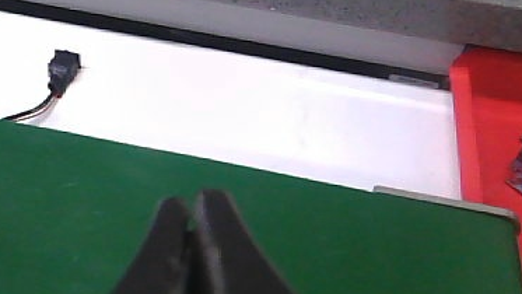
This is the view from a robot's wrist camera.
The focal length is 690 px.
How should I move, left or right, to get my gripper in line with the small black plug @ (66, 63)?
The side of the gripper that the small black plug @ (66, 63) is on is the left.
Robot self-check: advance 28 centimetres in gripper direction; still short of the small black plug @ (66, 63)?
yes
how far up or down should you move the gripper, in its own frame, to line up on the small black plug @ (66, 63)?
The TCP, moving up or down in the end effector's frame to center on the small black plug @ (66, 63), needs to go 11.9 centimetres down.
